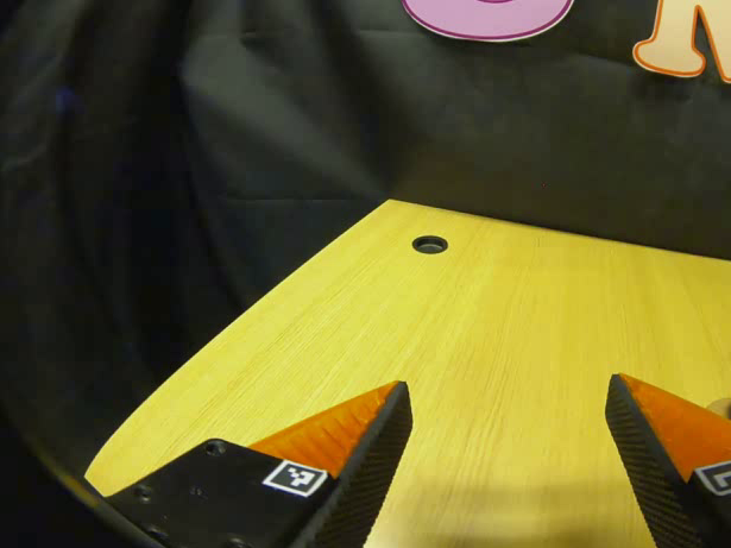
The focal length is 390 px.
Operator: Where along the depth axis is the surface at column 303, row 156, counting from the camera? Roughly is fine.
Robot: 29 inches
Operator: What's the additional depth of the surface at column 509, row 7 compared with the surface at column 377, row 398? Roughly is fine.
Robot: 10 inches
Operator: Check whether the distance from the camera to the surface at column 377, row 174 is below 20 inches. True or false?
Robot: false
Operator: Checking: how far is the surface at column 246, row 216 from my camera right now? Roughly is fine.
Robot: 36 inches
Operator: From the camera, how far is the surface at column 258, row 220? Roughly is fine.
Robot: 36 inches
